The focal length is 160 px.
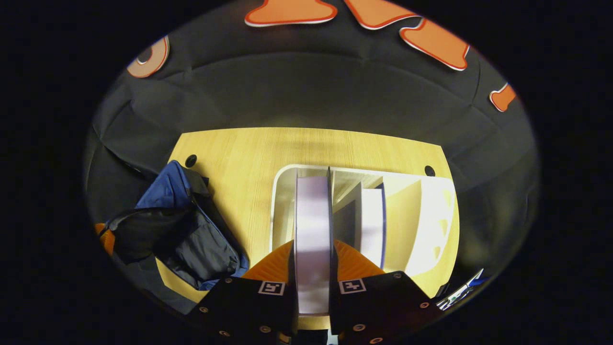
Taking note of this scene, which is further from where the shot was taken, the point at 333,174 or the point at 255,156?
the point at 255,156

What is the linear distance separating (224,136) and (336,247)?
53.0cm

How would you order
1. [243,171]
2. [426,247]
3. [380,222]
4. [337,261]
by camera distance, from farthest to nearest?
[243,171] > [426,247] > [380,222] > [337,261]

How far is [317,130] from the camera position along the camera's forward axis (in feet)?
1.597

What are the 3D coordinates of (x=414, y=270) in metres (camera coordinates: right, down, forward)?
(0.214, 0.215, 0.200)

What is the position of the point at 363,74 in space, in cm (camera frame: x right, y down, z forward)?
(10.4, -21.8, 22.0)

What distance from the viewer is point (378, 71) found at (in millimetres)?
201

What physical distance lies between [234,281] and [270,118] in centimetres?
45.3

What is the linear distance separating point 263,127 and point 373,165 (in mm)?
383

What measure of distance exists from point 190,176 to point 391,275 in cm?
44.9

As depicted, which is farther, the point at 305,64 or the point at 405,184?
the point at 405,184

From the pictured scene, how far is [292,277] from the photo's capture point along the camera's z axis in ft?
0.258

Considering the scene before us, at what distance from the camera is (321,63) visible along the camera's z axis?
0.205 meters

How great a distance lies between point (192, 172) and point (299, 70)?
15.37 inches

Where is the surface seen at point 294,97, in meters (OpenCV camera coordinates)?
(-0.034, -0.209, 0.321)

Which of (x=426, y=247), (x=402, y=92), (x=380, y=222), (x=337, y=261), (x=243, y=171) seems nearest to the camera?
(x=337, y=261)

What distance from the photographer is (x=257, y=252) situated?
347 millimetres

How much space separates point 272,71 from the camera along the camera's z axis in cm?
22.6

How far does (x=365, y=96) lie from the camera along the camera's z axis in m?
0.290

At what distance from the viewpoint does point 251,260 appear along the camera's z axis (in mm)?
334

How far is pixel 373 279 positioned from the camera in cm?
6.3

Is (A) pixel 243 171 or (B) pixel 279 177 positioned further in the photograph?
(A) pixel 243 171

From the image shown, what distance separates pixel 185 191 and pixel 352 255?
1.231 ft
